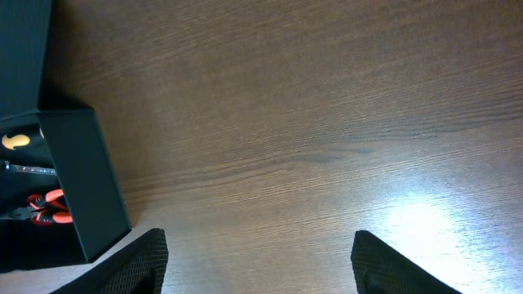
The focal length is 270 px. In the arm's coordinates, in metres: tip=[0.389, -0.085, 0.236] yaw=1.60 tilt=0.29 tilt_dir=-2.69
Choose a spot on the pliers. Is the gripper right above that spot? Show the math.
Pliers: pixel (46, 211)
Spot straight below the gripper: (283, 142)
Error right in the image ≈ -0.331 m
Error up in the image ≈ -0.103 m
Image right, in the arm's axes = (cos(yaw), sin(yaw)) = (cos(1.60), sin(1.60)) = (-0.029, 1.000)
Image up, in the arm's axes = (-sin(yaw), cos(yaw)) = (-1.000, -0.029)
Move = error right * image right + error up * image up = -0.331 * (-0.029, 1.000) + (-0.103) * (-1.000, -0.029) = (0.113, -0.328) m
New position = tip + move = (0.389, -0.085) + (0.113, -0.328) = (0.502, -0.413) m
Length of the move = sqrt(0.113^2 + (-0.328)^2) = 0.347 m
Lined up (within 0.02 m)? 0.347 >= 0.02, so no
